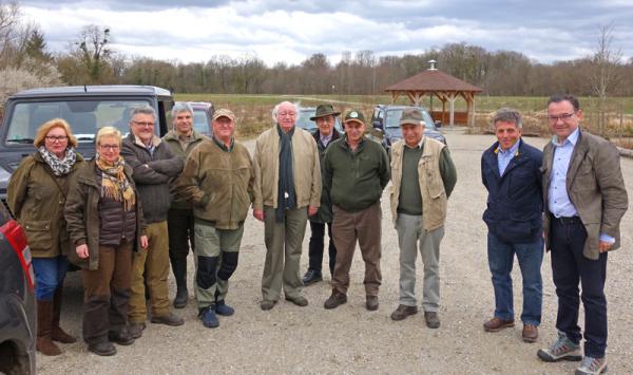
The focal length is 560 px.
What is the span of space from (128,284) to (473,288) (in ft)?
11.2

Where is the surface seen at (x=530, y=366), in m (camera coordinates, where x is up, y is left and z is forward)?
(-1.29, -1.54, 4.06)

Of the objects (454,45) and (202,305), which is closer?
(202,305)

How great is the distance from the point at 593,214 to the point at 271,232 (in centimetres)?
274

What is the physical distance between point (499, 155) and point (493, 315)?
5.04 ft

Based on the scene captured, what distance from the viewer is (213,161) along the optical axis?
469cm

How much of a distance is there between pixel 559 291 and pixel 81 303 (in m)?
4.21

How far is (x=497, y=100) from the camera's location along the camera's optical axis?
207ft

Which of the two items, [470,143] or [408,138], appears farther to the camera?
[470,143]

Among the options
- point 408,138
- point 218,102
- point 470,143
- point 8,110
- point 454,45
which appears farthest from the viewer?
point 454,45

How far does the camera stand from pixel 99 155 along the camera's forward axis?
4082 millimetres

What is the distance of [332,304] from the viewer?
208 inches

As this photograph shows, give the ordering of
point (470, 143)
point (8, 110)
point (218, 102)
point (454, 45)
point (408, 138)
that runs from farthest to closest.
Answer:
point (454, 45) → point (218, 102) → point (470, 143) → point (8, 110) → point (408, 138)

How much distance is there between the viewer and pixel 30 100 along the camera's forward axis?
5645 millimetres

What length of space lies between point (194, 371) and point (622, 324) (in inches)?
141

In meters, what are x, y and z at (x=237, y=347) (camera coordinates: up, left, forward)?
(-1.25, 0.62, 4.42)

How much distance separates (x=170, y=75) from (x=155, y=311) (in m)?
75.4

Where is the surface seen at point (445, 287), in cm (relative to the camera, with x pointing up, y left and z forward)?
(-104, -134, 584)

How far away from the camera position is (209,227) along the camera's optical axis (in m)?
4.79

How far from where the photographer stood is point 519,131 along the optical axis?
433 centimetres

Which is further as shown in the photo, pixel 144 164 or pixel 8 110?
pixel 8 110

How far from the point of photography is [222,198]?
186 inches

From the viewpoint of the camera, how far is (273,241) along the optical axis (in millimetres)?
5273
